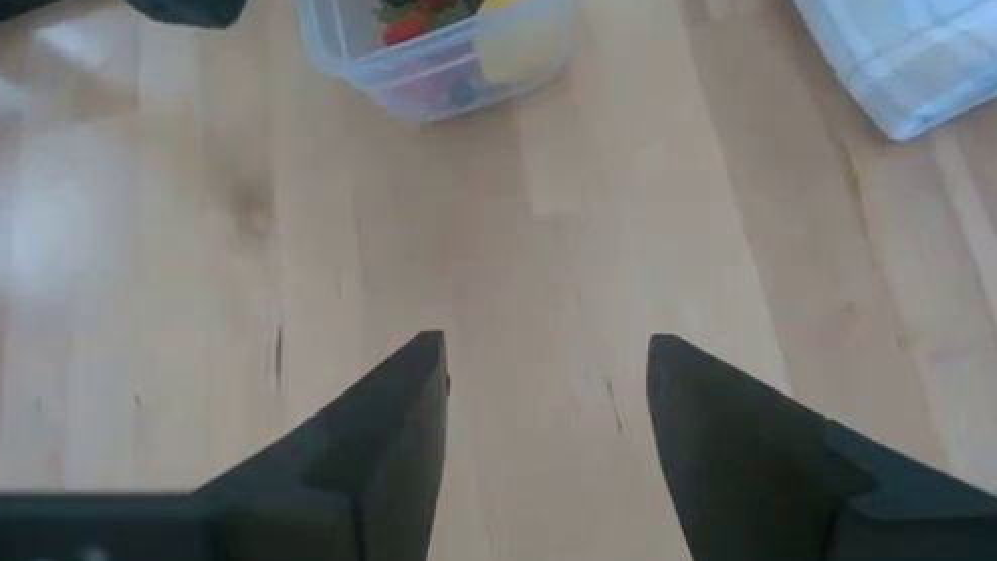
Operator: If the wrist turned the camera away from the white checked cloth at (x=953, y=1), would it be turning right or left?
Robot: left
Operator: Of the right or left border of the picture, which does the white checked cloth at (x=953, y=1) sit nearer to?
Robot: right
